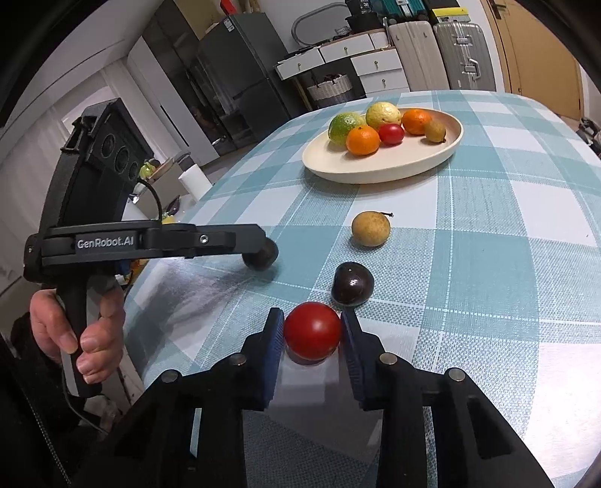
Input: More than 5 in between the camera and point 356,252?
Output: Yes
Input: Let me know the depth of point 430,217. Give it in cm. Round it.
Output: About 16 cm
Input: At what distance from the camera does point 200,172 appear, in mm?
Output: About 660 mm
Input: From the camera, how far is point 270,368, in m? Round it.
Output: About 0.08 m
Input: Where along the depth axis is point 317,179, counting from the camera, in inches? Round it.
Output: About 11 in
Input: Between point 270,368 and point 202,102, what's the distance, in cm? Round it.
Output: About 355 cm
